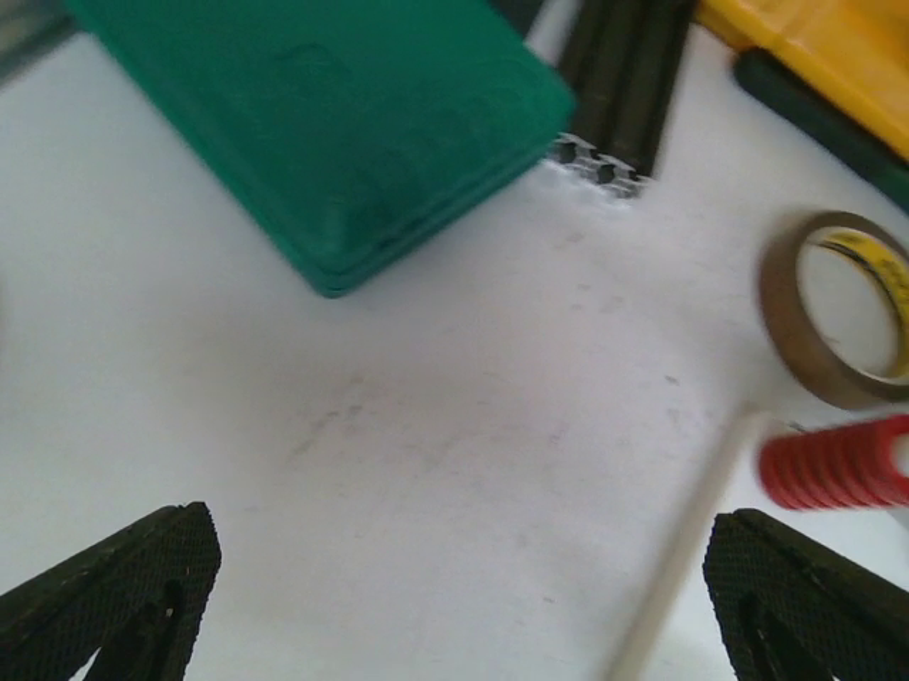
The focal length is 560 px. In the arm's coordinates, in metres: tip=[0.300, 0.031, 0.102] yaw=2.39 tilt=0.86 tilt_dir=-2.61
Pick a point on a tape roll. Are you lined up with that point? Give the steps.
Tape roll: at (847, 234)
Going straight down, the gripper lands at: (378, 550)
Error right in the picture ≈ 0.228 m
Error up in the picture ≈ 0.150 m
Picture right, in the arm's axes = (cos(yaw), sin(yaw)) = (cos(2.39), sin(2.39)) = (-0.731, 0.683)
Picture up, in the arm's axes = (-sin(yaw), cos(yaw)) = (-0.683, -0.731)
Move = error right × picture right + error up × picture up = 0.228 × (-0.731, 0.683) + 0.150 × (-0.683, -0.731) = (-0.269, 0.046) m
New position = tip + move = (0.300, 0.031) + (-0.269, 0.046) = (0.031, 0.077) m
Length of the move = √((-0.269)² + 0.046²) = 0.273 m
Lined up (within 0.02 m)? 0.273 ≥ 0.02, so no
